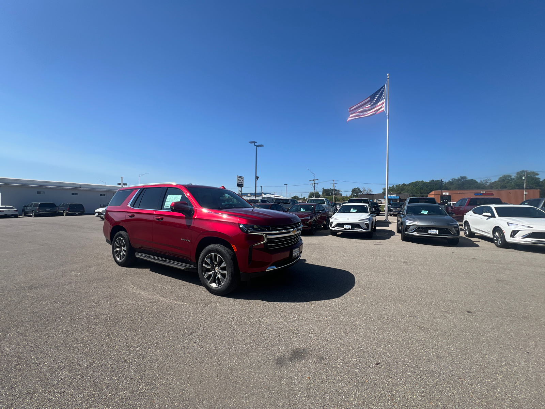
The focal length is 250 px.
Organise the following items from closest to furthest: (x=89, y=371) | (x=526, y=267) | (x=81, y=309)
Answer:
(x=89, y=371) < (x=81, y=309) < (x=526, y=267)

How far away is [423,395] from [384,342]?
768 mm

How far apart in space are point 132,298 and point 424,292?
4990 millimetres

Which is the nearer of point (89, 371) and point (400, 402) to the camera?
point (400, 402)

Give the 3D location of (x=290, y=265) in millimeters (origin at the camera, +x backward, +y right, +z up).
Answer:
(-4508, 329, -1097)

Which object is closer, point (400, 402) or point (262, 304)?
point (400, 402)

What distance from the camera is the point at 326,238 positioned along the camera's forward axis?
10.9 m

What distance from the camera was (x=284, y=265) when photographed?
14.5ft

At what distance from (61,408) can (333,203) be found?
90.1ft

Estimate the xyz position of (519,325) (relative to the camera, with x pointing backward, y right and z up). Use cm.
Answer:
(-326, 323, -158)

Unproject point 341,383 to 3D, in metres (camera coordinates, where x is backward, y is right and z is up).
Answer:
(-2.22, 0.62, -1.59)

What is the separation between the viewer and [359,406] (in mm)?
1977

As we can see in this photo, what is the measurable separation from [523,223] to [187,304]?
10371mm

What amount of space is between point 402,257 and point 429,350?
4.85 meters

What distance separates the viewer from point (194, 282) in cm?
496

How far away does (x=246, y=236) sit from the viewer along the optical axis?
13.2 ft

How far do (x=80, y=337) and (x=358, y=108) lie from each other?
21.9 m

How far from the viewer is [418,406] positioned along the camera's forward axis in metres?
1.98

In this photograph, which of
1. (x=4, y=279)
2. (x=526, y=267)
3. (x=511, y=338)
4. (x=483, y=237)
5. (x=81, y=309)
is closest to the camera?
(x=511, y=338)

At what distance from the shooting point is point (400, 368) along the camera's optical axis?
2420 millimetres

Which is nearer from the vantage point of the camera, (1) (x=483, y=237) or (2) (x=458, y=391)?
(2) (x=458, y=391)

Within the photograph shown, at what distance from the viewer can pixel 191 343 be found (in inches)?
111

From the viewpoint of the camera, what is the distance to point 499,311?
3.69 meters
